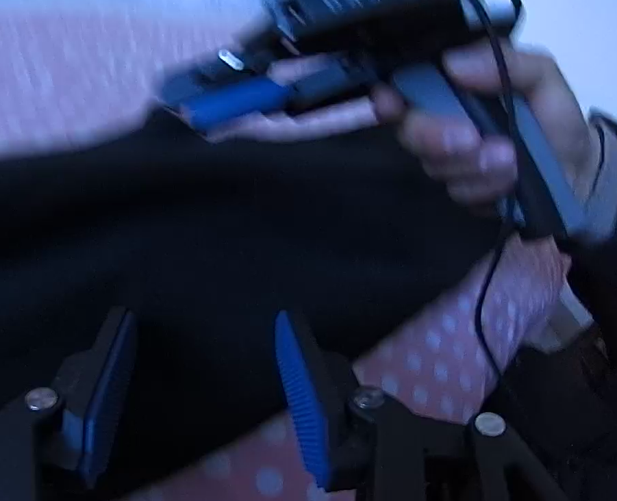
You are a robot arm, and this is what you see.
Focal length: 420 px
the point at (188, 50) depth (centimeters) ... 35
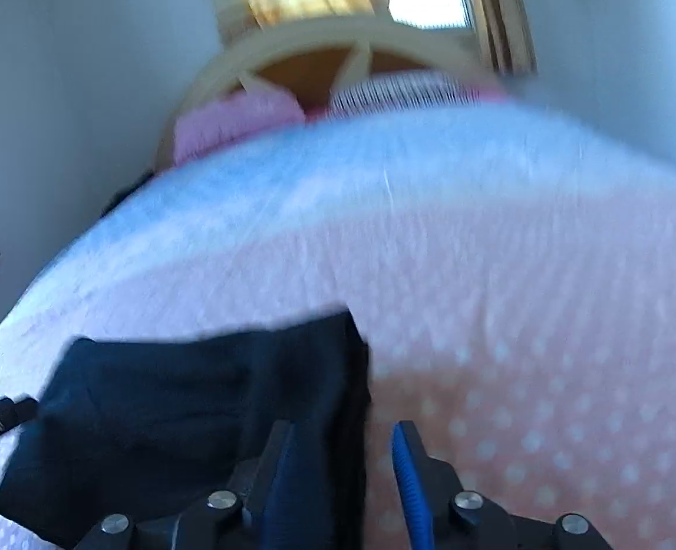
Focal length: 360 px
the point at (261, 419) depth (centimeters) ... 15
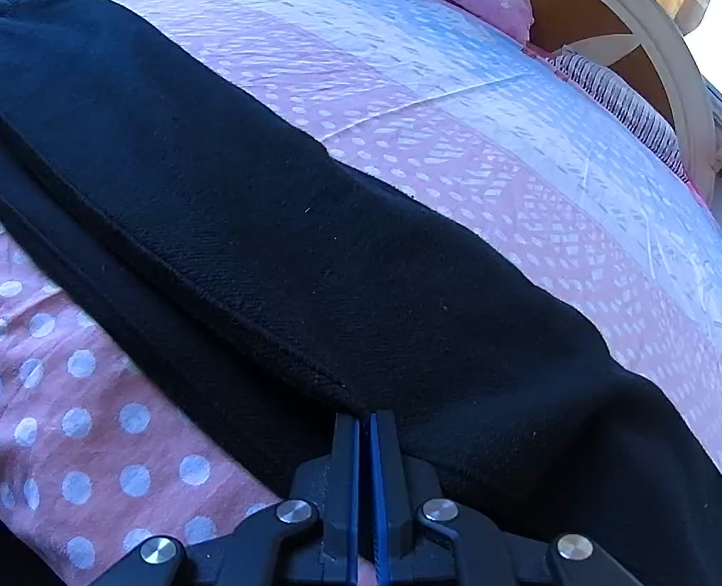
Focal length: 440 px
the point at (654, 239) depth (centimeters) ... 48
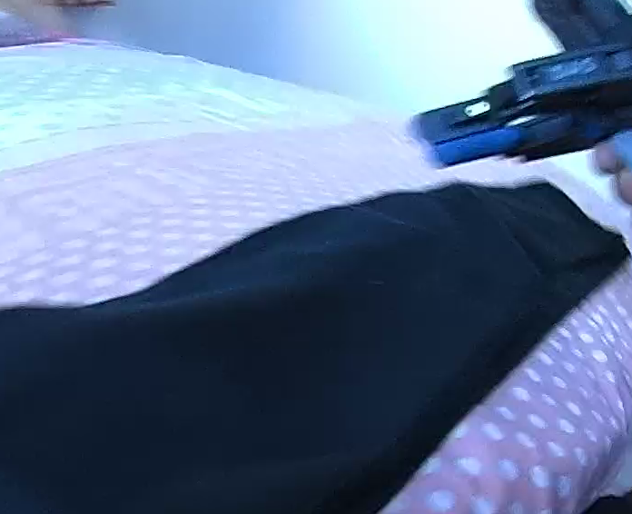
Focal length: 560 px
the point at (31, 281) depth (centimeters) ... 26
